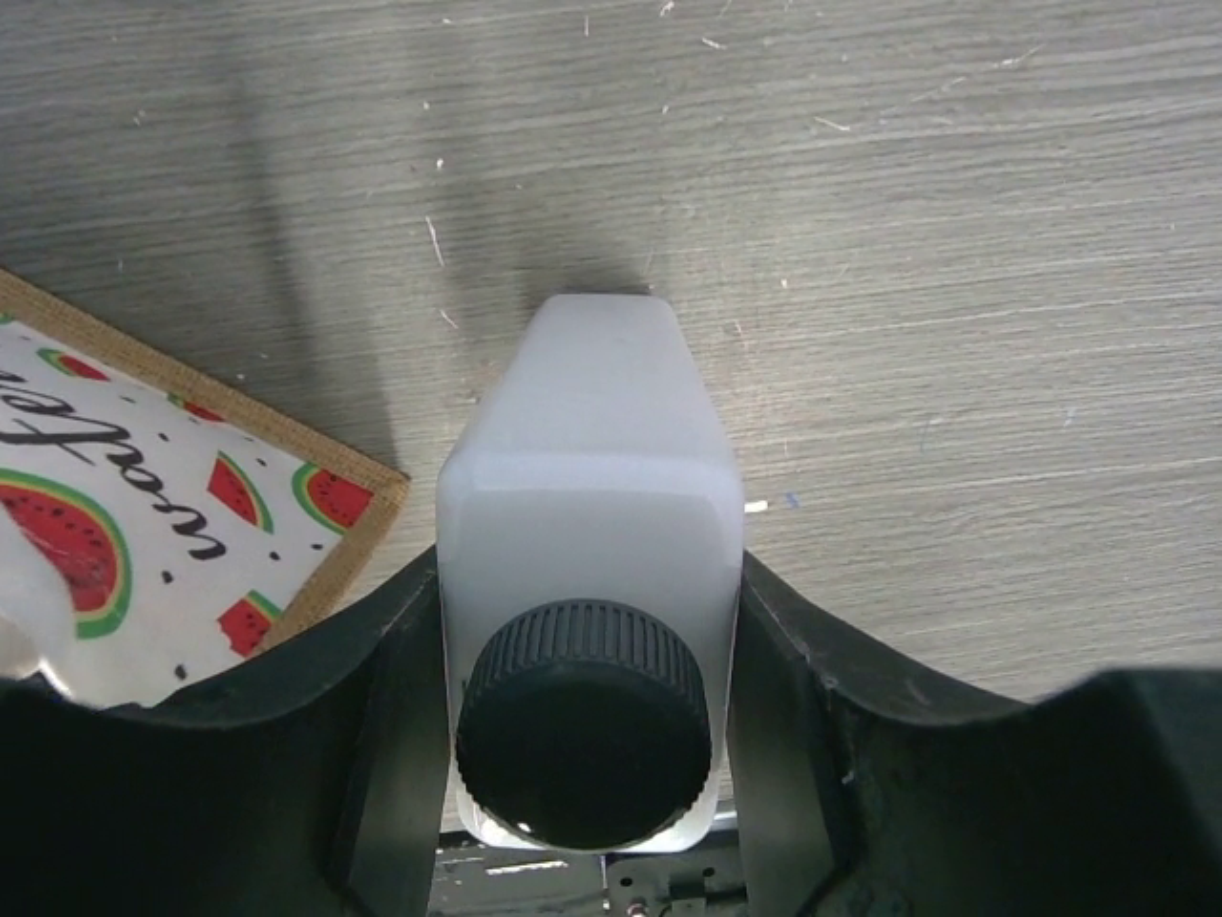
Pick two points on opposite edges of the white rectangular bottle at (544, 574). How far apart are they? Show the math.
Physical size ≈ 4.6 cm
Endpoints: (438, 574), (739, 574)
Size in pixels = 739 - 438 = 301 px
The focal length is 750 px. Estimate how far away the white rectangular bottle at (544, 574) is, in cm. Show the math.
Depth = focal length × physical size / size in pixels = 750 × 4.6 / 301 = 11.5 cm
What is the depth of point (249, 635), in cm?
18.8
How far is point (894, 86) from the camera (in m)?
0.244
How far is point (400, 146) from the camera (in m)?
0.242
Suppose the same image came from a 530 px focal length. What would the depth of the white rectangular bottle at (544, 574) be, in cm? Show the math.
Depth = focal length × physical size / size in pixels = 530 × 4.6 / 301 = 8.1 cm
